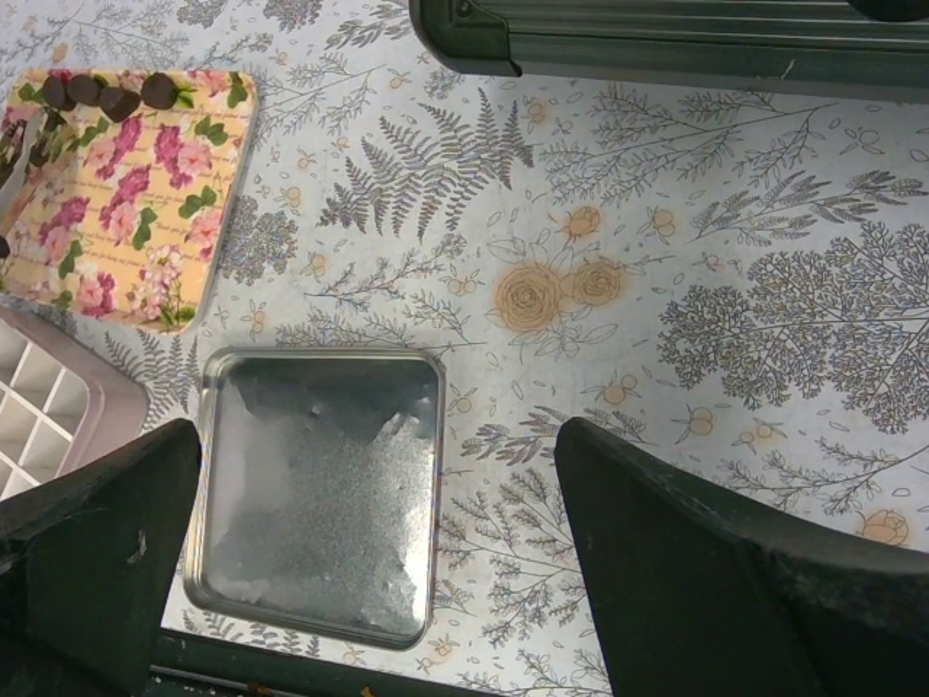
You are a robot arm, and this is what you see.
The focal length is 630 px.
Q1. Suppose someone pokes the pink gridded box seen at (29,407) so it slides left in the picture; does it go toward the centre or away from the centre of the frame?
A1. Away from the centre

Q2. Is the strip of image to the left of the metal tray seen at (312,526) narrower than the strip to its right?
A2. Yes

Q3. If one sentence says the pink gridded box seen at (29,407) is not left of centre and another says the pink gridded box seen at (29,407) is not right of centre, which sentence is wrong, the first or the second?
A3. The first

